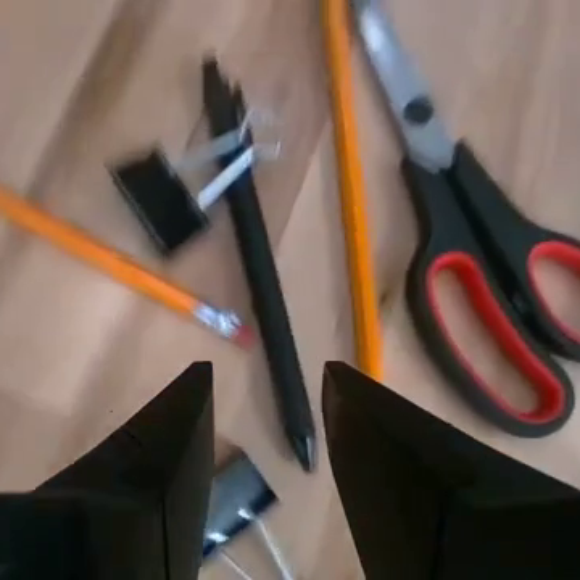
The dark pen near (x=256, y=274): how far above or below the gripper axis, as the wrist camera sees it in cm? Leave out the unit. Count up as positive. 0.1
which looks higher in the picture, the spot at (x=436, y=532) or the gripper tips the gripper tips
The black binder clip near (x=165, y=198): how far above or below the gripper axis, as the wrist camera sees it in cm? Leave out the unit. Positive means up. 2.4
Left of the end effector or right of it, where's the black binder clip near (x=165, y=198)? left
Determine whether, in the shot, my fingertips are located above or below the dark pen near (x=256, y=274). below
